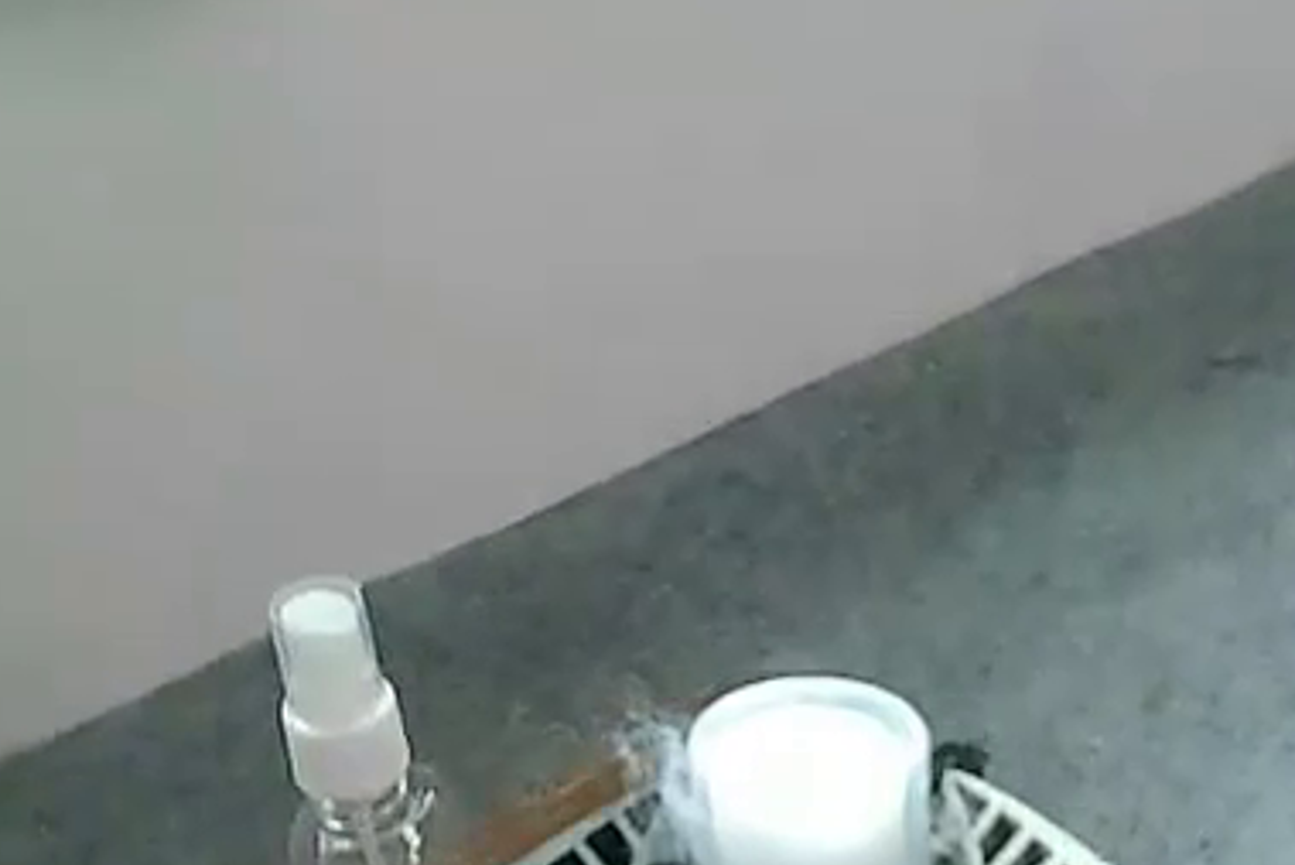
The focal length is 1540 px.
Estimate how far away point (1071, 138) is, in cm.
59.7
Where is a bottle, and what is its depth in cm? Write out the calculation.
Location: (367, 791)
Edge pixels: (293, 764), (412, 753)
Apparent span = √((412 − 293)² + (764 − 753)²) = 120 px
Actual span ≈ 2.2 cm
Distance from the camera = focal length × actual span / apparent span = 1540 × 2.2 / 120 = 28.2 cm
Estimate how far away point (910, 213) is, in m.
0.571
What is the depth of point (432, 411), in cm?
49.8
